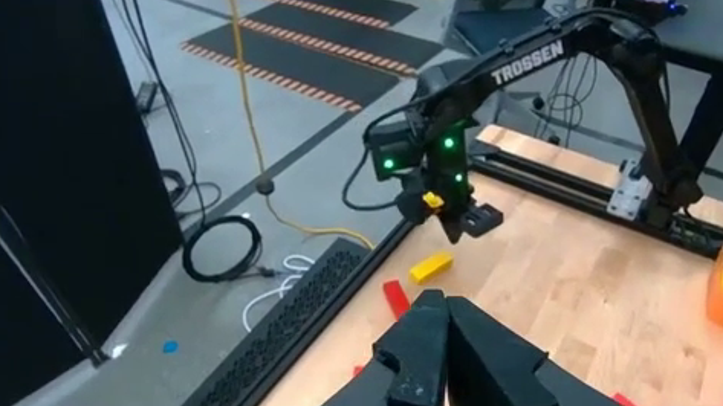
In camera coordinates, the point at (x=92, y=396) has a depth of 5 feet.
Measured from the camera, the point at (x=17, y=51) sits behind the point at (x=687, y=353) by 2 feet.
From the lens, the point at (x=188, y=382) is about 5 feet away.
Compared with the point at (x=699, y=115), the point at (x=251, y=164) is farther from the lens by 4 feet.
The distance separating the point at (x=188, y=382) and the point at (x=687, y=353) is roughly 5 feet.
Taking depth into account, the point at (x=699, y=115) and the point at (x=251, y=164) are 6 feet apart.
